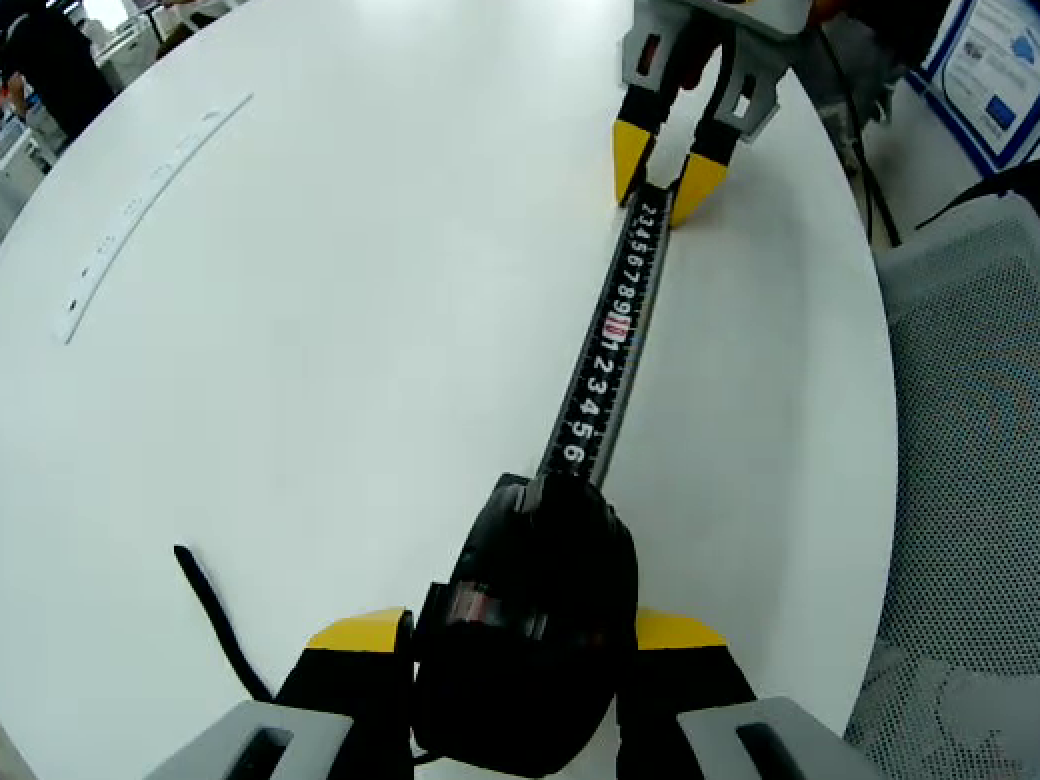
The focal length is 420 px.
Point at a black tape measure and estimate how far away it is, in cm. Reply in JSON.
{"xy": [583, 439], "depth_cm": 16.9}
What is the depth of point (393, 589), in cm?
15.3
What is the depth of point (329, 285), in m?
0.196
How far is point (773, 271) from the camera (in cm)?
21.4
